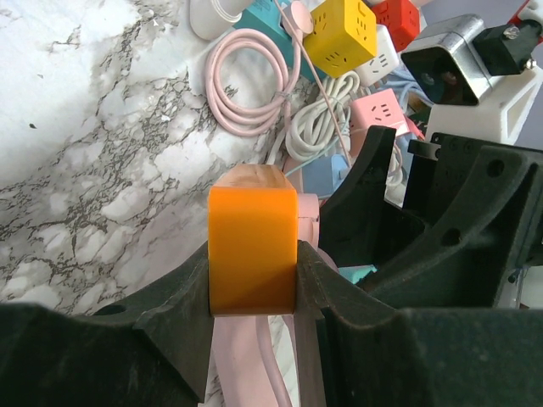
Prompt: Do you think the point at (425, 87) or the point at (155, 255) is closer to the camera?
Response: The point at (425, 87).

Prompt: If I drew a straight line from the point at (155, 255) to the point at (110, 84), how long would it be? Use m.
Response: 0.144 m.

Prompt: distance camera the point at (34, 239)
Use m.
Response: 0.224 m.

Prompt: Looking from the camera, how much further away is the point at (110, 84) than the point at (169, 320)? Use m.
Response: 0.196 m.

Prompt: Using depth, how far is the point at (34, 239) from the point at (478, 350)? Use m.
Response: 0.266 m.

Prompt: Tell me the distance from the camera to the point at (191, 180). Use m.
Response: 0.307 m.

Prompt: Are the camera and the point at (478, 350) less than 0.05 m apart?
Response: Yes.

